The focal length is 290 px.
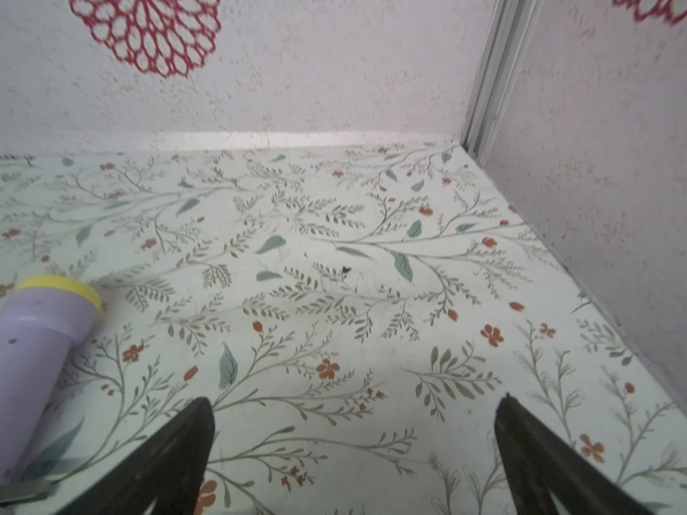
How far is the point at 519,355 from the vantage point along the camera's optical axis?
20.8 cm

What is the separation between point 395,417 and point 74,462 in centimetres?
18.0

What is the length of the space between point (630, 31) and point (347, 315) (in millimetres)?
350

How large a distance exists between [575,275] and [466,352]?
0.213 meters

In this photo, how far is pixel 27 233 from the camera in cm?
30.0

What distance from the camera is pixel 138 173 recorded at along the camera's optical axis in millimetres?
381

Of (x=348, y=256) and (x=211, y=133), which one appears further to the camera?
(x=211, y=133)

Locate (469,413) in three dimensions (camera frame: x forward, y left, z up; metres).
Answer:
(0.182, -0.081, -0.092)

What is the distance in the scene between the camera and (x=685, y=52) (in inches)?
8.30

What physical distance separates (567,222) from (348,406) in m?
0.322

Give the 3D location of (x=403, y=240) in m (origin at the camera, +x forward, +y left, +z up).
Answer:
(0.296, -0.063, 0.017)

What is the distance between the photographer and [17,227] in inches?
12.07

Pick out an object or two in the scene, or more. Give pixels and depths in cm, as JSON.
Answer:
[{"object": "grey plug", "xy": [21, 490], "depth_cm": 15.6}]

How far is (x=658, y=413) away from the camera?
0.180m

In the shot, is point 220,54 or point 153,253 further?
point 220,54

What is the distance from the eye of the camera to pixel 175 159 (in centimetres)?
40.7

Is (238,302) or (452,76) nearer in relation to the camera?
(238,302)

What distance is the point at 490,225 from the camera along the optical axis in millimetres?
312
